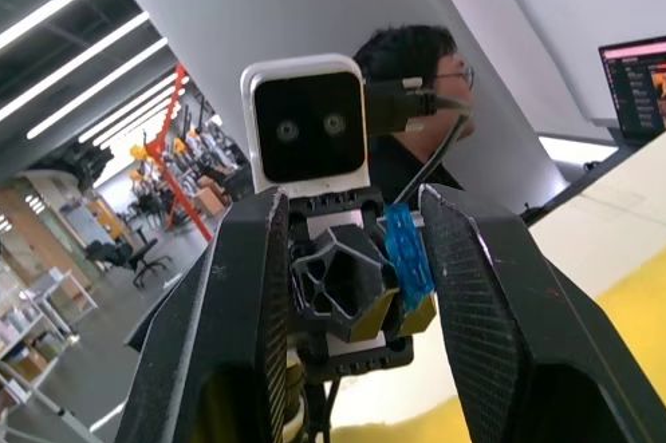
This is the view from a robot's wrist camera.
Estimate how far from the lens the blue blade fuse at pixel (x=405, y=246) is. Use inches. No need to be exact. 4 in
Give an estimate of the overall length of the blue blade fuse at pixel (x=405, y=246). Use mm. 21 mm
